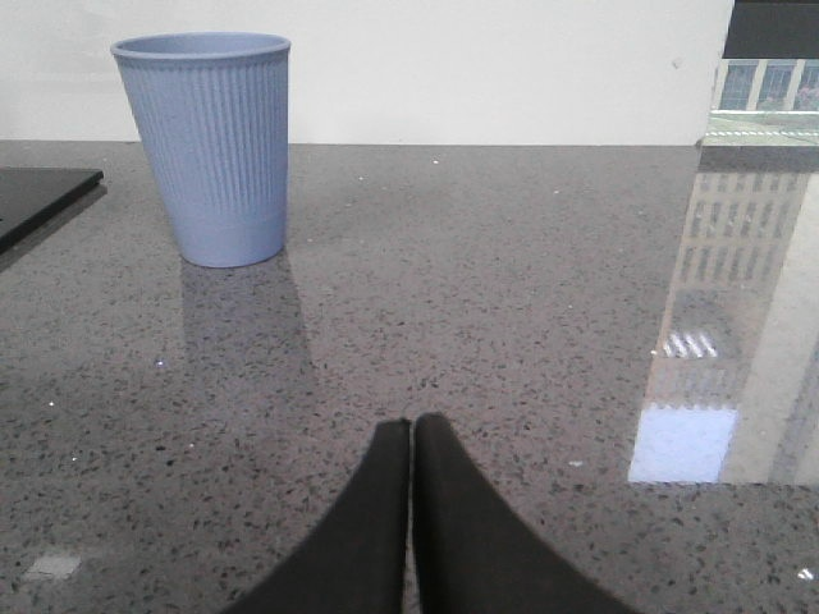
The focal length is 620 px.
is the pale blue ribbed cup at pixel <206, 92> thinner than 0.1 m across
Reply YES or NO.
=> YES
